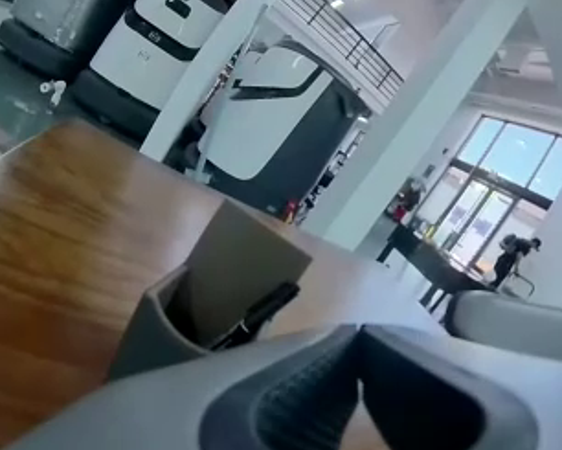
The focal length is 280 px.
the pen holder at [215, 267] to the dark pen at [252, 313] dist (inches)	1.8
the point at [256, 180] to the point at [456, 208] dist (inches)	264.7
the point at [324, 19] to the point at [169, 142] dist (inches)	246.6
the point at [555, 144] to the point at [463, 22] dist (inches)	259.5
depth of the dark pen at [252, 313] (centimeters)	21.0
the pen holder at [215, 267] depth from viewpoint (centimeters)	22.5
